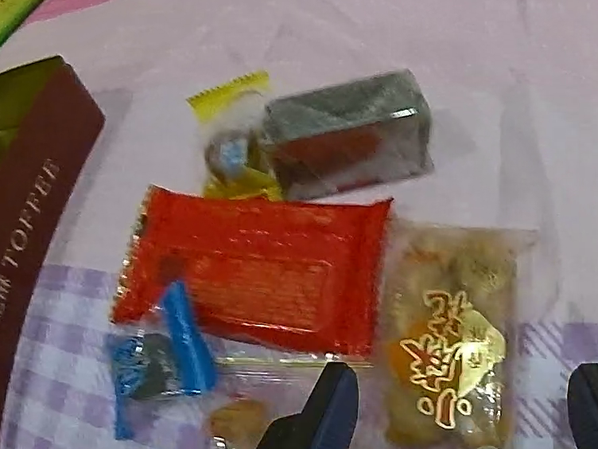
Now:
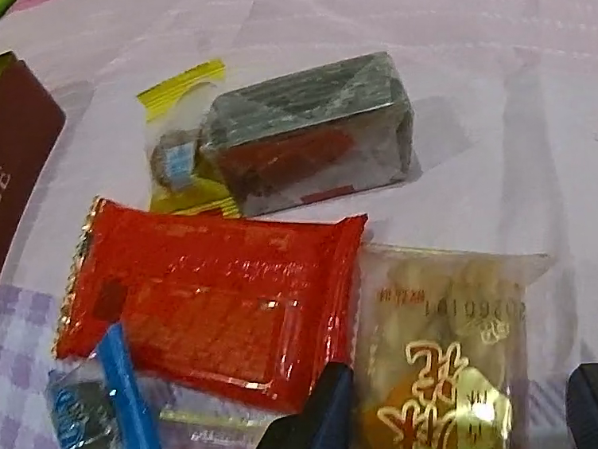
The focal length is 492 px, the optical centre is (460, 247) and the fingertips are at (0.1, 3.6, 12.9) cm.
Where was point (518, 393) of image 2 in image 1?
[512, 330]
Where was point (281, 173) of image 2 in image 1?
[324, 165]
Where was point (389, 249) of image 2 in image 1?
[410, 223]
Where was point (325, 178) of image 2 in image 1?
[358, 170]
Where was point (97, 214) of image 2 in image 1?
[151, 200]
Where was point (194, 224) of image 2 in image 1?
[246, 206]
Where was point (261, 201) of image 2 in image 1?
[303, 189]
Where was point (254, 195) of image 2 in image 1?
[298, 183]
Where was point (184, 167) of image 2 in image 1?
[238, 159]
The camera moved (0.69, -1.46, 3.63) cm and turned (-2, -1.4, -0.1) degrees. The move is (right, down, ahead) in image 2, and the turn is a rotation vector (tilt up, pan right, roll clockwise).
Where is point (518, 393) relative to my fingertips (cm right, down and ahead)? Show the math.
In image 1: (512, 330)
Lens distortion: small
Corrected for the turn = (512, 330) rotated by (2, 1.4, 0.1) degrees = (524, 313)
Shift in y = 313 - 393 = -80 px
Pixels from centre = 313 - 247 = 66 px
Depth = (focal length × move down - pixels from centre × move ahead) / shift = (492 × (-1.46) - 66 × 3.63) / (-80) = (-718.32 - 239.58) / (-80) = -957.9 / (-80) = 12.0 cm
Right of the camera ≈ 1.5 cm
Down from the camera ≈ 3.7 cm
Offset = (right, down, depth) - fingertips = (1.5, 3.7, 12.0) - (0.1, 3.6, 12.9) = (1.4, 0.1, -0.9) cm
Between the fingers? yes
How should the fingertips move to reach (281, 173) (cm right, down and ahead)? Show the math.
In image 1: (324, 165)
Lens distortion: small
Corrected for the turn = (324, 165) rotated by (2, 1.4, 0.1) degrees = (336, 148)
Shift in x = 336 - 281 = 55 px
Pixels from centre = 336 - 460 = -124 px
Depth = (focal length × move right - pixels from centre × move ahead) / shift = (492 × 0.69 - (-124) × 3.63) / 55 = (339.48 - (-450.12)) / 55 = 789.6 / 55 = 14.4 cm
Right of the camera ≈ -5.5 cm
Down from the camera ≈ -2.3 cm
Offset = (right, down, depth) - fingertips = (-5.5, -2.3, 14.4) - (0.1, 3.6, 12.9) = (-5.6, -5.9, 1.5) cm
Between the fingers? no
